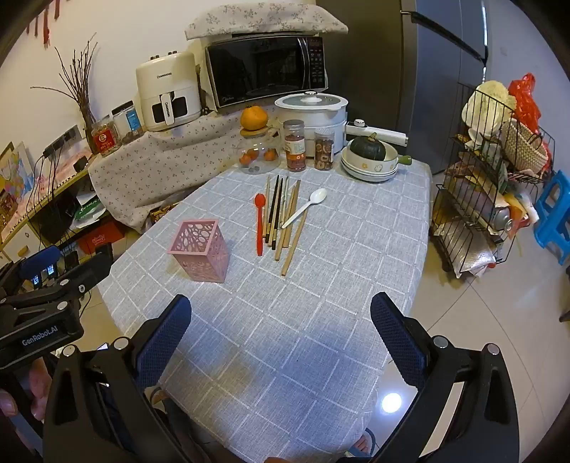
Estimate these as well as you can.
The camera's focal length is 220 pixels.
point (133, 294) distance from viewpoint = 15 in
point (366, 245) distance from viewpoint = 17 in
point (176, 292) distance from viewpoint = 15 in
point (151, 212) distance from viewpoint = 31 in
